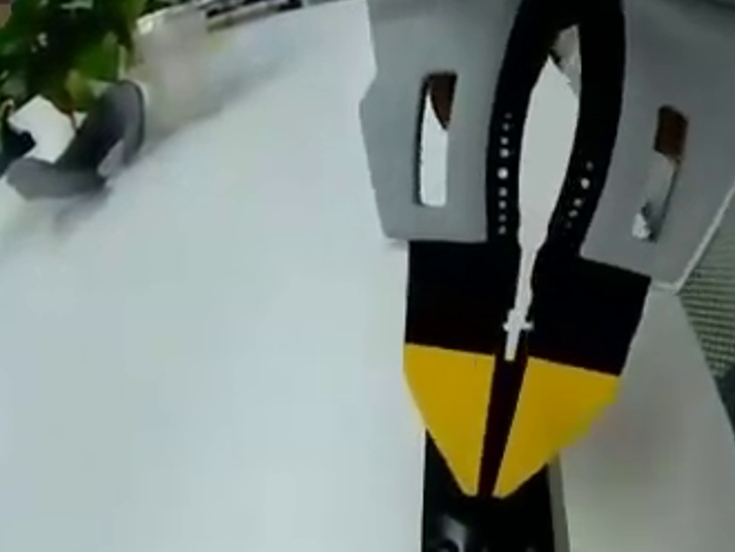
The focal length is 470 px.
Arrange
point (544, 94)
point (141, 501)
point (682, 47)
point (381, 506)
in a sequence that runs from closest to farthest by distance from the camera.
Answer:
point (682, 47) < point (381, 506) < point (141, 501) < point (544, 94)

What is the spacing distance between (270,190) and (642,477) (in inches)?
10.80

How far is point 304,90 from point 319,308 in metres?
0.355

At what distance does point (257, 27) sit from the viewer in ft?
3.587

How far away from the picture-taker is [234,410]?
18.0cm

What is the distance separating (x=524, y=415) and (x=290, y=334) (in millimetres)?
130

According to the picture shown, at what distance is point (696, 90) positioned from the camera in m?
0.065

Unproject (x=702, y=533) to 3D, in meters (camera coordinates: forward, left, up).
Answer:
(0.099, -0.098, -0.076)

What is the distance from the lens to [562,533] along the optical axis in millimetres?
107

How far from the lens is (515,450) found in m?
0.096

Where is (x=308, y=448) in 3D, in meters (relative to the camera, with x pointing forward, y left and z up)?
(0.159, 0.023, -0.059)

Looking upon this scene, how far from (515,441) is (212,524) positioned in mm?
114

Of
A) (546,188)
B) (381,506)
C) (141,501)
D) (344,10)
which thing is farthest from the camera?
(344,10)

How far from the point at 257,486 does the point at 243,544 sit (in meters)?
0.022

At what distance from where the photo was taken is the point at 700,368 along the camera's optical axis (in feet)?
0.470

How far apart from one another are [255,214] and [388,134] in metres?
0.221

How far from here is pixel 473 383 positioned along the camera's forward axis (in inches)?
3.68

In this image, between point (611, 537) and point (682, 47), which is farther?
point (611, 537)

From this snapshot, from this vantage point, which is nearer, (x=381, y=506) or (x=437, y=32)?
(x=437, y=32)

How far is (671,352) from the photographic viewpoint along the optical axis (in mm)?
152

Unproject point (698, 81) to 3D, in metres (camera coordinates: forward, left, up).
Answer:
(0.064, -0.054, 0.039)

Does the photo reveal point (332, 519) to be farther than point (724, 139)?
Yes

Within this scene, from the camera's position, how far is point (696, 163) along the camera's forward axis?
70 mm
